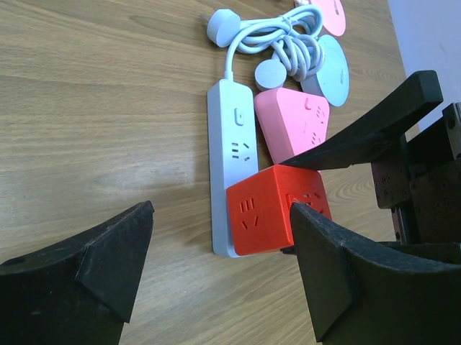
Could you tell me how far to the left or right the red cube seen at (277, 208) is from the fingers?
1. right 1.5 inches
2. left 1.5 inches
1
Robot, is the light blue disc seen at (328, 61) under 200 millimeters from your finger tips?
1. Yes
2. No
2
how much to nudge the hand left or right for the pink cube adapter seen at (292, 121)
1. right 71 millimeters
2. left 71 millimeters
1
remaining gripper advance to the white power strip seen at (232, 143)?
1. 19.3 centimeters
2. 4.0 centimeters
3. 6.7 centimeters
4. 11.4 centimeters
4
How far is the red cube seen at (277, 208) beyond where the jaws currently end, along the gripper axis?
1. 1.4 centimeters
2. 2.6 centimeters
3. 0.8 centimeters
2
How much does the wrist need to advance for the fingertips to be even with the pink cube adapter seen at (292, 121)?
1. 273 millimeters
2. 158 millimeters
2
